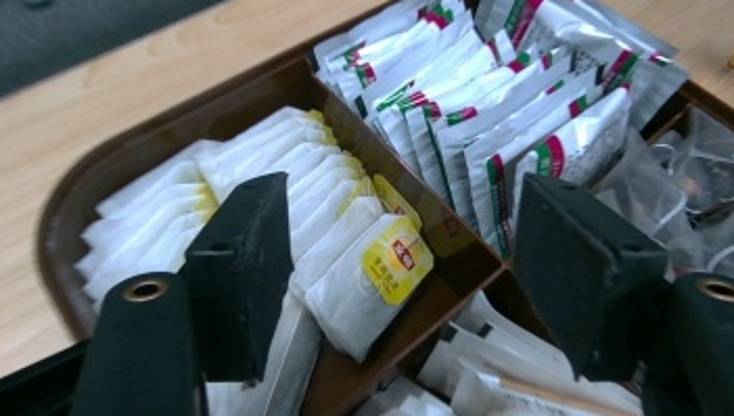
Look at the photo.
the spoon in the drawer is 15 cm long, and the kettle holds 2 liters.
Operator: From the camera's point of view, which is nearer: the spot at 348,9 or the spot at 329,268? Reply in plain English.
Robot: the spot at 329,268
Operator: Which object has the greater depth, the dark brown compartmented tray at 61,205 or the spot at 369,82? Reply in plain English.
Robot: The spot at 369,82, by depth.
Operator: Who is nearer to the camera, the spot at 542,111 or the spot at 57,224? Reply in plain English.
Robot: The closer one is the spot at 57,224.
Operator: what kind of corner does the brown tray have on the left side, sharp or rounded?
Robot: rounded
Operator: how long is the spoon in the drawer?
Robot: the spoon in the drawer is 15 cm long.
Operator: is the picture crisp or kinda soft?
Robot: kinda soft and a bit blurry
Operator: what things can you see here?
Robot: tea bags, shiny sachets, mesh bags, paper packets, a brown tray, a wooden table and black gripper fingers
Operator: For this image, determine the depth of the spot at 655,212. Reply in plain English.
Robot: Around 17.3 cm.
